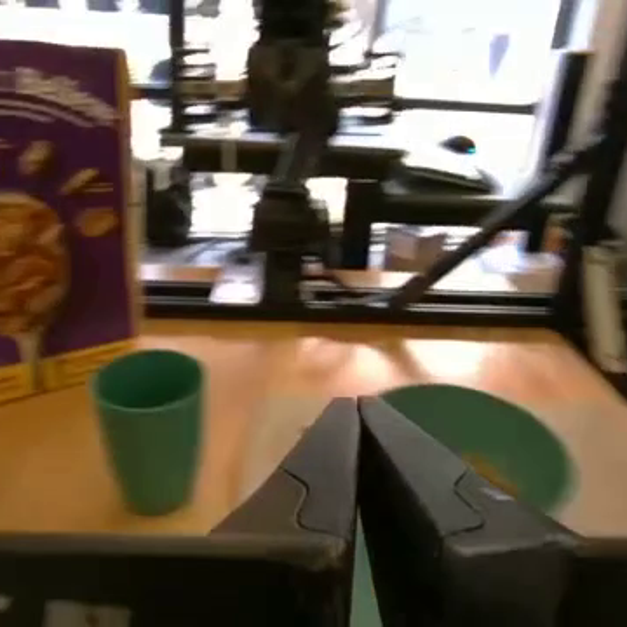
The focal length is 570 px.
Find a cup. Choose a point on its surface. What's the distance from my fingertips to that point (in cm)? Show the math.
Where the fingertips would meet: at (351, 418), depth ≈ 11.0 cm
Cup: at (148, 434), depth ≈ 36.2 cm
Ahead = object depth - fingertip depth = 36.2 - 11.0 = 25.2 cm
Right of the fingertips ≈ -10.7 cm
Down from the fingertips ≈ 5.5 cm
Total distance = √(ahead² + right² + down²) = √(25.2² + (-10.7)² + 5.5²) = 27.9 cm
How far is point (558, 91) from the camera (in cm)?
234.0
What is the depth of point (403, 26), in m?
3.160
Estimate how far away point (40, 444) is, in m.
0.469
